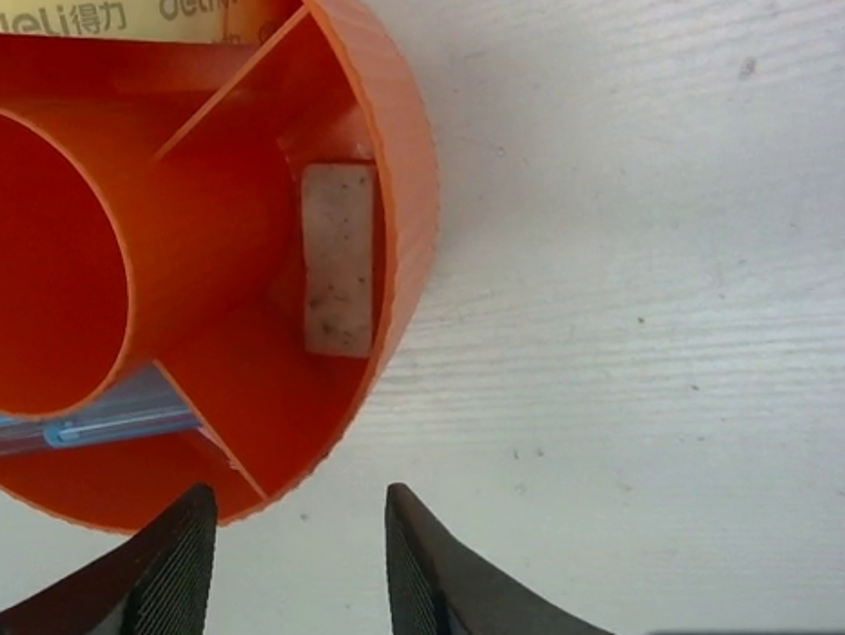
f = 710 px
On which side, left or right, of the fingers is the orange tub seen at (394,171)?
Right

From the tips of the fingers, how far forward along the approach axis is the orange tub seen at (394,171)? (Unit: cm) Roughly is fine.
4 centimetres

